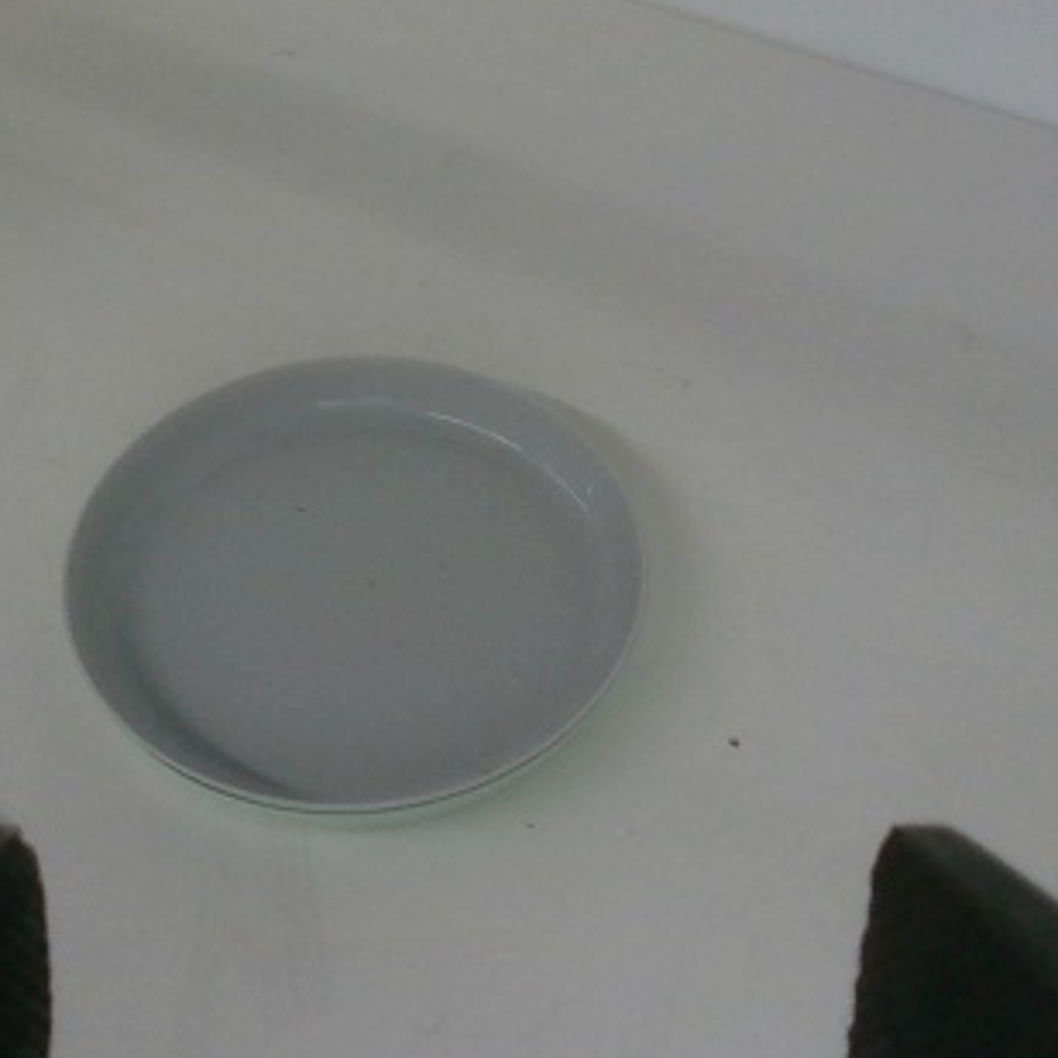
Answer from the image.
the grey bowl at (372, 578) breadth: 186 millimetres.
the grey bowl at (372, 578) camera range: 517 millimetres.
